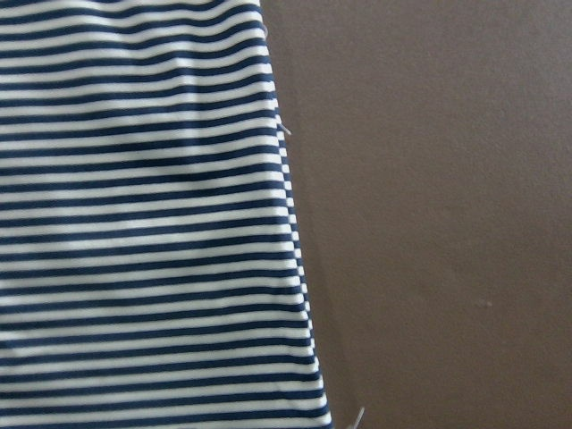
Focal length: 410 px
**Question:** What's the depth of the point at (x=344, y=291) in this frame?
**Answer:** I'd estimate 16.0 cm.

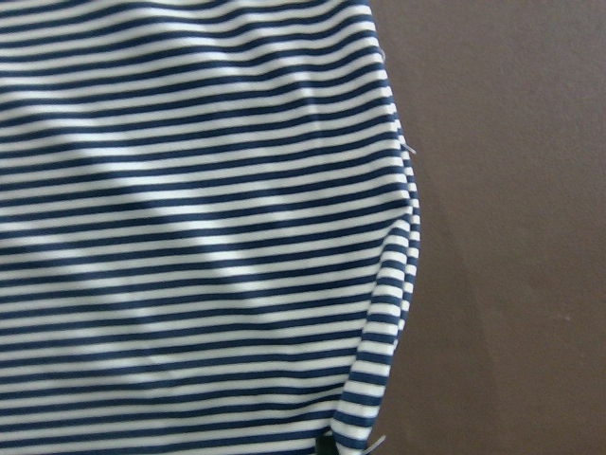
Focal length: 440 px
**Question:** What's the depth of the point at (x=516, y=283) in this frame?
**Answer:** I'd estimate 17.2 cm.

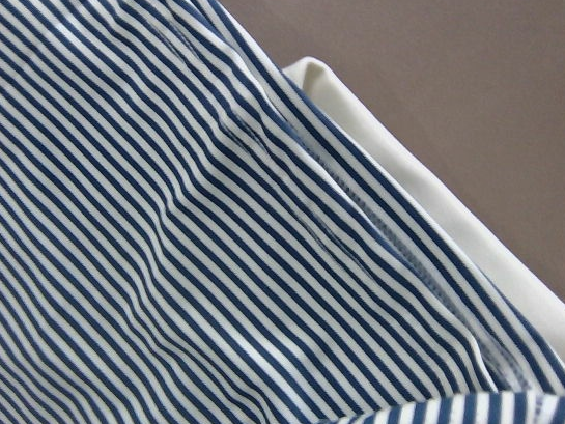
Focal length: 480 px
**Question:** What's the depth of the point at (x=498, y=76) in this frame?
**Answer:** I'd estimate 19.1 cm.

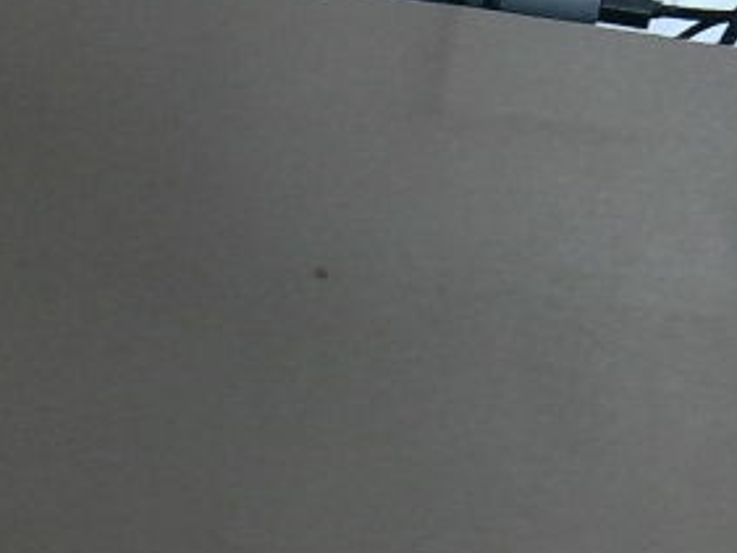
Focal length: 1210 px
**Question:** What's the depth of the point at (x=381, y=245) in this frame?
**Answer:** I'd estimate 30.2 cm.

